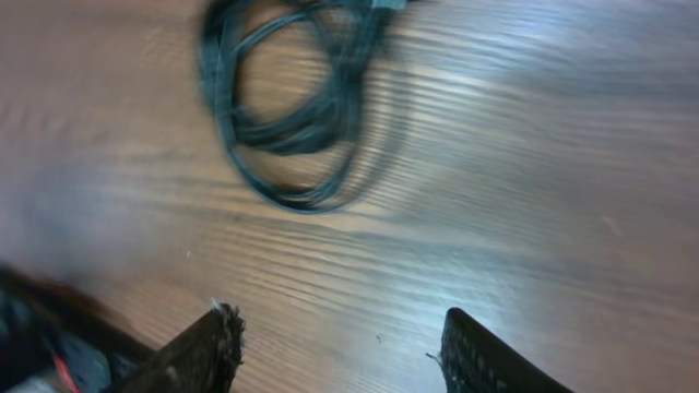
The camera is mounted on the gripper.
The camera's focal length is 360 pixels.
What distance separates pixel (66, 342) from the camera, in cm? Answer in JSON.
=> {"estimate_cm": 35.1}
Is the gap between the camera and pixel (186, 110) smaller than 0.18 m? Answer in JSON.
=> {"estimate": false}
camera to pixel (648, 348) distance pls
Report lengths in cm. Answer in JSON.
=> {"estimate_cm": 16.2}
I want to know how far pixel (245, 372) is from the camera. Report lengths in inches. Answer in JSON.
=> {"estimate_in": 11.4}
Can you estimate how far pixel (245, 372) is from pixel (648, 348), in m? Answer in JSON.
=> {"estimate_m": 0.268}
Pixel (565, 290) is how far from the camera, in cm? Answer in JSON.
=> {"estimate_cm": 17.0}
